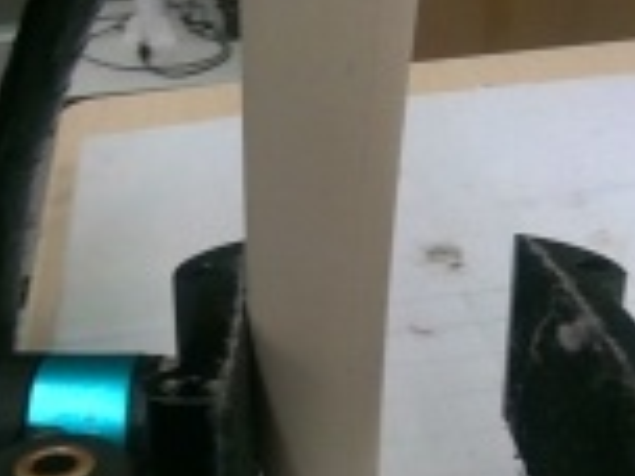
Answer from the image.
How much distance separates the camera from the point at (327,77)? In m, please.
Approximately 0.08m.
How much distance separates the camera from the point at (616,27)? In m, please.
Approximately 2.00m.
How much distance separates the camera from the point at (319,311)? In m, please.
Approximately 0.09m.
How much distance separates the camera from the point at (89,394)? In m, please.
Approximately 0.08m.
